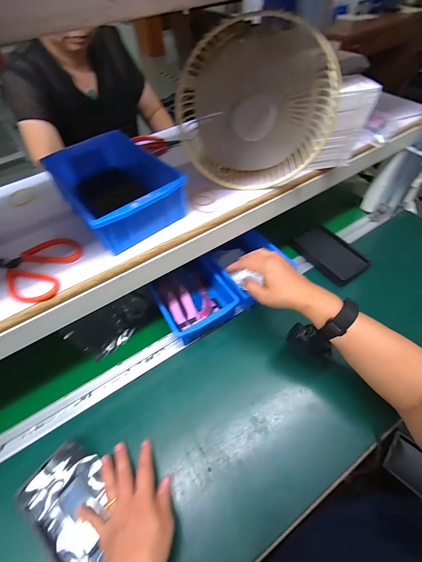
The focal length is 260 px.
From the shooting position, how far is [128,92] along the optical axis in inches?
32.91

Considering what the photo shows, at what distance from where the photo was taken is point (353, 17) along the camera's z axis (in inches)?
76.42

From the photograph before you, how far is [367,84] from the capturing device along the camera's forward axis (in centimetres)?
35.3

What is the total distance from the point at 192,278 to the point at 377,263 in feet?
1.653

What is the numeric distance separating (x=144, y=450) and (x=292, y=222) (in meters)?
0.551

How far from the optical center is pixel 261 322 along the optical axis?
0.525 meters

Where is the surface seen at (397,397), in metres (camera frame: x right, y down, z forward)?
(0.249, 0.155, 0.349)

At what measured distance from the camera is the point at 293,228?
634mm

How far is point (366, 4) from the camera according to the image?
6.231 ft

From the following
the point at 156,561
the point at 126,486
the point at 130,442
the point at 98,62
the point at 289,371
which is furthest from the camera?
the point at 98,62

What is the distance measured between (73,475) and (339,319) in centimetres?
44.5

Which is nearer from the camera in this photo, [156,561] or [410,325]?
[156,561]

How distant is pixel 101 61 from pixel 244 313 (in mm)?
817

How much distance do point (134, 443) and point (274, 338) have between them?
30.2 centimetres

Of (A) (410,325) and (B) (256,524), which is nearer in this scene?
(B) (256,524)

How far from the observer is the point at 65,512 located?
36.3 cm

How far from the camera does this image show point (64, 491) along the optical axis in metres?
0.374

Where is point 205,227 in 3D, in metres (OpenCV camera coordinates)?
(-0.008, -0.077, 0.375)

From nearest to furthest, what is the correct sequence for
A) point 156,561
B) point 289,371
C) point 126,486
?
point 156,561, point 126,486, point 289,371

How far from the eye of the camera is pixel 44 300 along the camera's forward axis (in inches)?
12.14

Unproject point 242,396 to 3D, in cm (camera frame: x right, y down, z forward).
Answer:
(5.9, 21.8, 49.4)

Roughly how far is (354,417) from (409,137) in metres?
0.567

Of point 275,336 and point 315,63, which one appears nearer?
point 315,63
